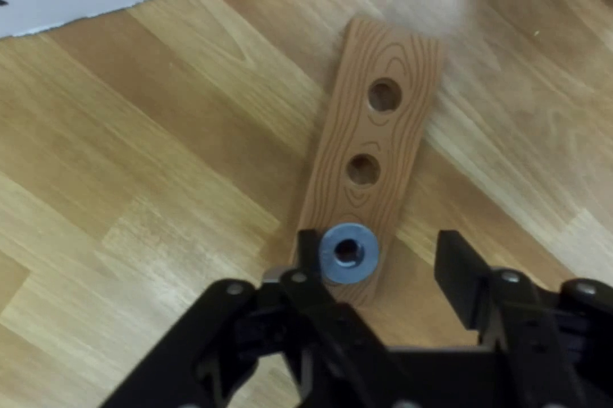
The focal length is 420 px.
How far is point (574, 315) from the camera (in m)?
0.114
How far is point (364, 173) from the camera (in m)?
0.175
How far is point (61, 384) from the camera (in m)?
0.181
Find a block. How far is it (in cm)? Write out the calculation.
Position in the image: (374, 133)
Edge pixels: (317, 149), (410, 174)
Apparent size = √((410 − 317)² + (174 − 149)²) = 96 px
True size ≈ 4.1 cm
Distance = focal length × true size / apparent size = 420 × 4.1 / 96 = 17.9 cm
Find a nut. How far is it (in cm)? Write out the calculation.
Position in the image: (348, 274)
Edge pixels: (348, 222), (348, 284)
Apparent size = 284 − 222 = 62 px
True size ≈ 2.6 cm
Distance = focal length × true size / apparent size = 420 × 2.6 / 62 = 17.6 cm
